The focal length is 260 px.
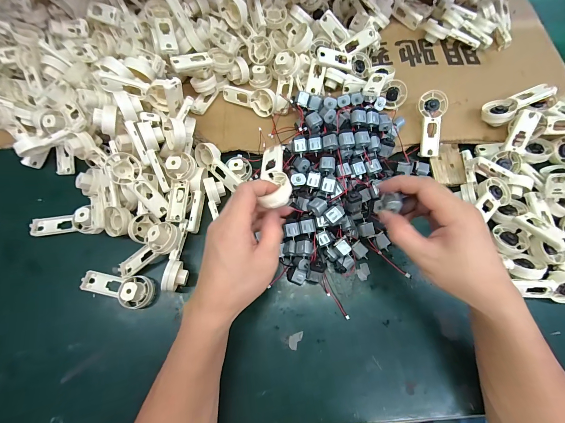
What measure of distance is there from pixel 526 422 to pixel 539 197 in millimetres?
259

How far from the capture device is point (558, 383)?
235 mm

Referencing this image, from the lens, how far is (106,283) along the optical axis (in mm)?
348

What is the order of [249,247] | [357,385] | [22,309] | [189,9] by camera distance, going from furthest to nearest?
[189,9]
[22,309]
[357,385]
[249,247]

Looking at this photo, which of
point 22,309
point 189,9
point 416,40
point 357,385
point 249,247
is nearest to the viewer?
point 249,247

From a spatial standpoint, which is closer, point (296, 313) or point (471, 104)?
point (296, 313)

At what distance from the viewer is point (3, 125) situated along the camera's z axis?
409 mm

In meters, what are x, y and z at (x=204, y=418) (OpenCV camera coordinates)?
(-0.073, 0.195, 0.246)

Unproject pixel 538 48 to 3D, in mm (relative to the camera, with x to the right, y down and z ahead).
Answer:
(437, -278, 447)

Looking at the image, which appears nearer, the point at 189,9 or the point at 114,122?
the point at 114,122

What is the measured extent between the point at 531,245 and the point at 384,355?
23.4cm

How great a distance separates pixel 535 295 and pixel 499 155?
0.193m

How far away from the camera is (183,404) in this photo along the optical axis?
0.230 m

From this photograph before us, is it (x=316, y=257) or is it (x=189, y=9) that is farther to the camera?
(x=189, y=9)

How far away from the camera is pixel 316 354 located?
12.53 inches

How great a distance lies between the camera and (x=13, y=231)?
0.362 metres

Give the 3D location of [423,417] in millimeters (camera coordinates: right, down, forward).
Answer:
(158, 232, 295)

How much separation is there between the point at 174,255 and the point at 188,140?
163mm

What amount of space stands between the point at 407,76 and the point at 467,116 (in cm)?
11.3

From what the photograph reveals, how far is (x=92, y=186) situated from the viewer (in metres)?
0.360

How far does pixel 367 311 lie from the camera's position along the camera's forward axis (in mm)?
334

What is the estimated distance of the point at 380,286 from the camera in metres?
0.345

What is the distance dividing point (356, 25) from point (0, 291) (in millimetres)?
655
